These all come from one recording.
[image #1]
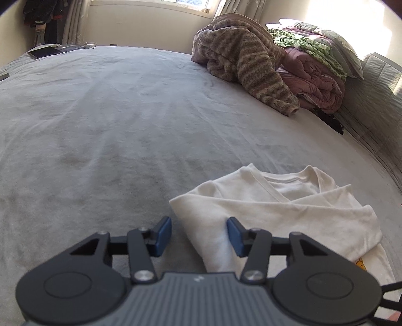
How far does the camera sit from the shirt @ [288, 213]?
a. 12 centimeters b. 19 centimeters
b
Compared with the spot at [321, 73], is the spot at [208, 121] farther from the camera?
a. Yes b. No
b
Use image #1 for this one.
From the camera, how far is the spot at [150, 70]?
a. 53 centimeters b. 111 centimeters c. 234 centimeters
a
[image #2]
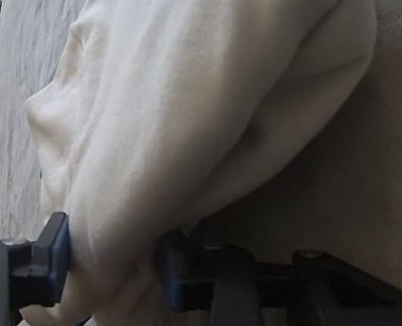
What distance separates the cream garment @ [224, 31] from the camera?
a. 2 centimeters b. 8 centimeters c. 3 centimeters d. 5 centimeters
b
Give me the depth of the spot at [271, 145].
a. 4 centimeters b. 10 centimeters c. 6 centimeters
b
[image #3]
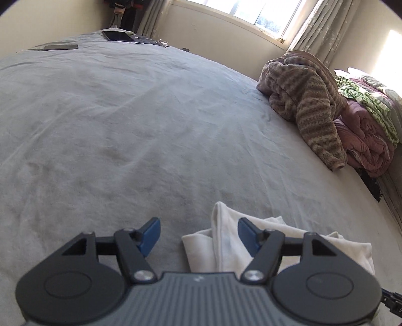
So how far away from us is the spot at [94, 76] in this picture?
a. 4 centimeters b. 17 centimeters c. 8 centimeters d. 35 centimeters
d
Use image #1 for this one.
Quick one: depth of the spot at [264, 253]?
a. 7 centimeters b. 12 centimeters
a
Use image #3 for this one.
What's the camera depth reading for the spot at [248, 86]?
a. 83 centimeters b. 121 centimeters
a
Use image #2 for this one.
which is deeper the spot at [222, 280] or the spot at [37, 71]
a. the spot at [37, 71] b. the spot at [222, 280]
a
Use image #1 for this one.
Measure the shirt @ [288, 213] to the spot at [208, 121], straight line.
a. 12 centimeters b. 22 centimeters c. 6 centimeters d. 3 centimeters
b
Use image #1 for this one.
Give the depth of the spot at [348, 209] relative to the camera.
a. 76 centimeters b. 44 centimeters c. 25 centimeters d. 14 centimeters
c
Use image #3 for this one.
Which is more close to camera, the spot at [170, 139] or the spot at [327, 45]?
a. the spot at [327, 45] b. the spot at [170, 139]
b
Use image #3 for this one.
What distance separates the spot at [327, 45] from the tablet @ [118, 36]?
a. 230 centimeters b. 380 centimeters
a
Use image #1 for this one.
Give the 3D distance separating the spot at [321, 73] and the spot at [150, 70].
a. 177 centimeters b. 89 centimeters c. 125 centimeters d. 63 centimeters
b
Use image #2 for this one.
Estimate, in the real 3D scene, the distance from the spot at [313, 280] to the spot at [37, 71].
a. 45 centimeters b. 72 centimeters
a
